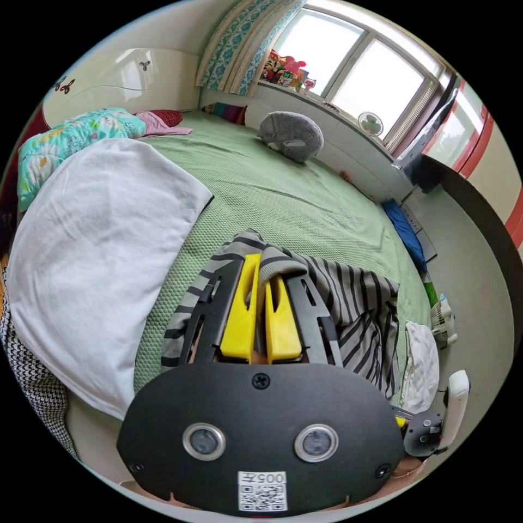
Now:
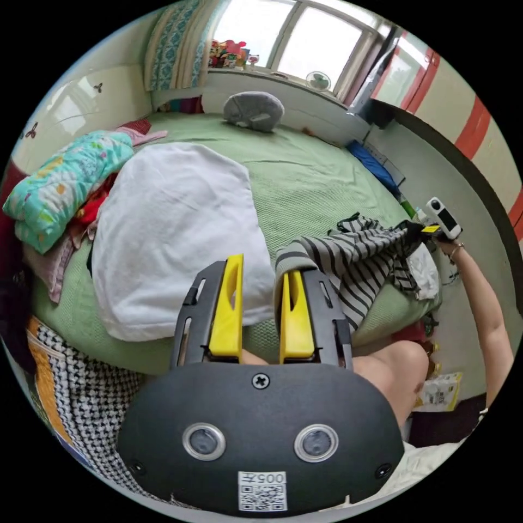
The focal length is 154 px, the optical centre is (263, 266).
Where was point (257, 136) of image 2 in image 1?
[284, 163]
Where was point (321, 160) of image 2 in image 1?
[347, 210]
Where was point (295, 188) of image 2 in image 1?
[288, 236]
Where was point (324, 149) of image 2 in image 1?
[356, 199]
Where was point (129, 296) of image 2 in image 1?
out of view
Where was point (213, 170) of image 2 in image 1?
[141, 182]
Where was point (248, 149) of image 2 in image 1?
[260, 172]
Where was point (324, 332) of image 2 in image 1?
moved
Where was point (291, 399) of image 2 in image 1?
on the gripper
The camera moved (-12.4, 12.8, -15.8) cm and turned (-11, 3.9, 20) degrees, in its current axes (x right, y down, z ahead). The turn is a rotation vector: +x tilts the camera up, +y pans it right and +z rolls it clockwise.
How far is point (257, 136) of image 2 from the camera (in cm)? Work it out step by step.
In image 1: (284, 163)
Lens distortion: too large to triangulate
Depth ≈ 78.1 cm
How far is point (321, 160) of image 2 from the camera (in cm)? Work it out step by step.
In image 1: (347, 210)
Lens distortion: too large to triangulate
Depth ≈ 80.3 cm
